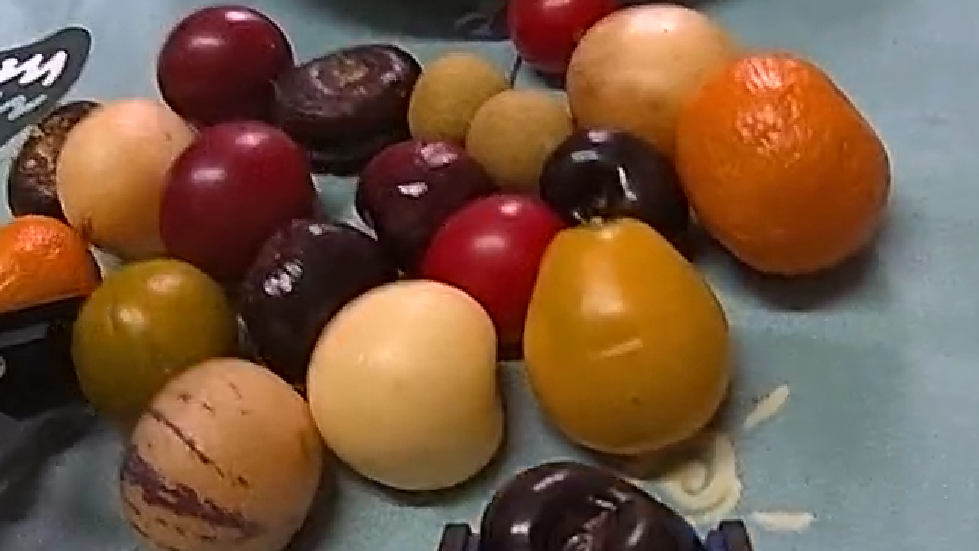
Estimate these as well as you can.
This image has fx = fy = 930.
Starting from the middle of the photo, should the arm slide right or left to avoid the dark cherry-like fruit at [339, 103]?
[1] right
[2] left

[1]

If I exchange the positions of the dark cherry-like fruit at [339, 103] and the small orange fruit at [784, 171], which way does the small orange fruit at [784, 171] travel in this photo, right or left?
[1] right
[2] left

[2]

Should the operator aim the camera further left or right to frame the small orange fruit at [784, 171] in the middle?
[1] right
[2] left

[1]

